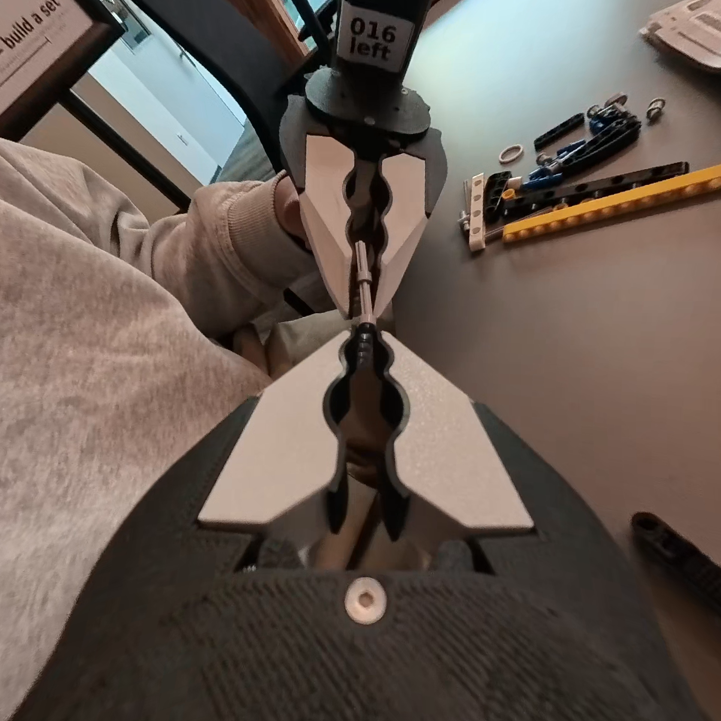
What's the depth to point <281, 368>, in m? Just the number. 0.337
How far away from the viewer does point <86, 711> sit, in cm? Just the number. 4.1
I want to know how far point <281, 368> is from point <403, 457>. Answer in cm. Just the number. 27.5
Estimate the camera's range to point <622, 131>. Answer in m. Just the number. 0.192
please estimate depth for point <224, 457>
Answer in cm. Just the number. 7.7
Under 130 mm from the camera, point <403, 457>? Yes.
